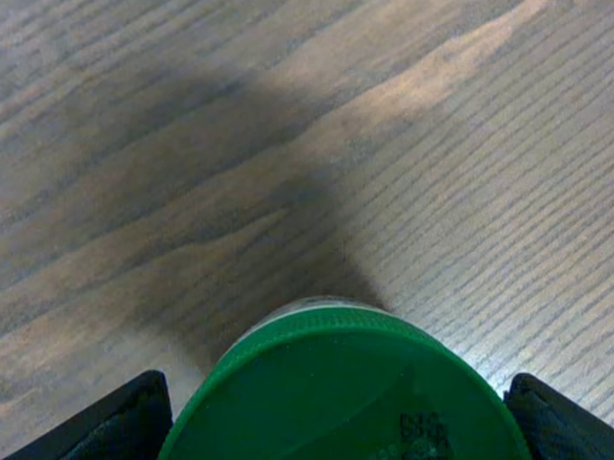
Tell me how far the end effector's fingertips are from the green ribbed lid @ [338, 405]. Use cm.
1.4 cm
